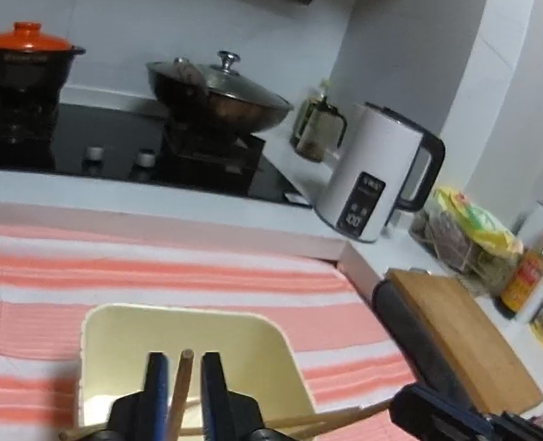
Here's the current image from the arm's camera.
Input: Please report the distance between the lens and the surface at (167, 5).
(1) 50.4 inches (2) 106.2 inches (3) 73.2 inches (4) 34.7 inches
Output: 4
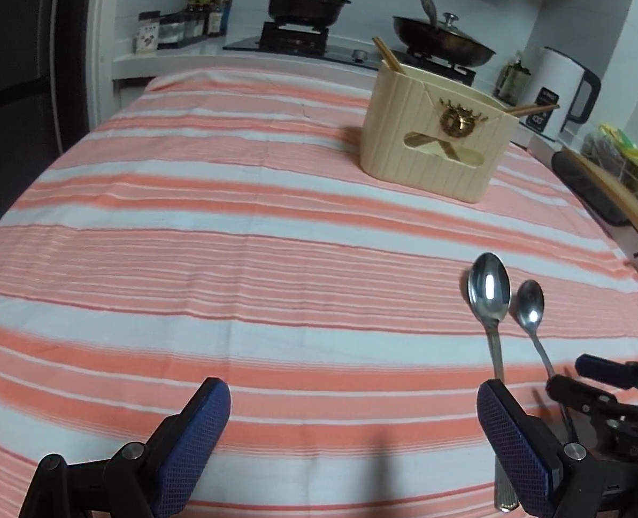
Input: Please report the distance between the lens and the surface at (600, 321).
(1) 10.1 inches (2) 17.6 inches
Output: 1
